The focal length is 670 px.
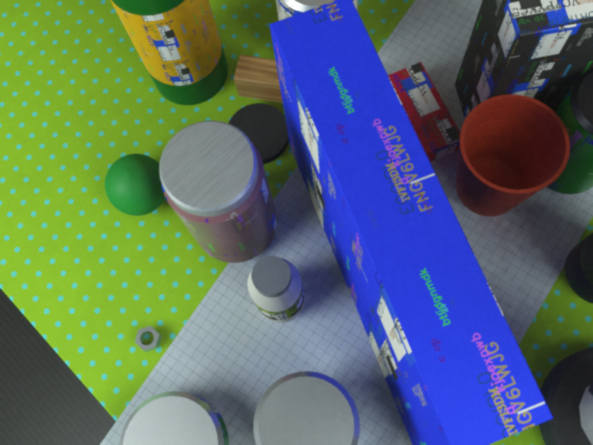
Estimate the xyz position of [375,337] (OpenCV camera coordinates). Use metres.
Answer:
(0.062, 0.090, 0.528)

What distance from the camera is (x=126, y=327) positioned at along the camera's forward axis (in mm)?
604

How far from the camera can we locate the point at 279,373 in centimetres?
58.2

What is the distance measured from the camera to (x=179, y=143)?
0.494m

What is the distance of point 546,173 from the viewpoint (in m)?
0.552

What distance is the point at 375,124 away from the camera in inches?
16.59

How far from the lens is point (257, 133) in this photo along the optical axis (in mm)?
641

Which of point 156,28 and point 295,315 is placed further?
point 295,315

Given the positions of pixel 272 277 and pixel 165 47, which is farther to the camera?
pixel 165 47

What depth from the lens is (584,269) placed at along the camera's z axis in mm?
550

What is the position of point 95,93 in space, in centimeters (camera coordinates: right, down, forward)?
(-20.3, -13.0, 67.8)

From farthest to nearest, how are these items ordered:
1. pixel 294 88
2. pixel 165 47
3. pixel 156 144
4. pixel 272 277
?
pixel 156 144
pixel 165 47
pixel 272 277
pixel 294 88

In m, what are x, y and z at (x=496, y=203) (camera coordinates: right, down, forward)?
(0.166, -0.016, 0.559)

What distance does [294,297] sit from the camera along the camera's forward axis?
20.97 inches

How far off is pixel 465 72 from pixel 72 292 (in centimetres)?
41.1

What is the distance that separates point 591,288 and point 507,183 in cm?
12.0

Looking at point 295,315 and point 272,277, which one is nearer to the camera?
point 272,277

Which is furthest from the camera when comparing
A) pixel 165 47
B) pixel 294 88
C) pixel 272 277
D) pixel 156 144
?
pixel 156 144

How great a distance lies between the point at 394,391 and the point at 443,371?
0.171m

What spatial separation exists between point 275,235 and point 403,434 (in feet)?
0.676

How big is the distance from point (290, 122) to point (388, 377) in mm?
223

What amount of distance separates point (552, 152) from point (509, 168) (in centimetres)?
7.4

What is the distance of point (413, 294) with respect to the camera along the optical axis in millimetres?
388
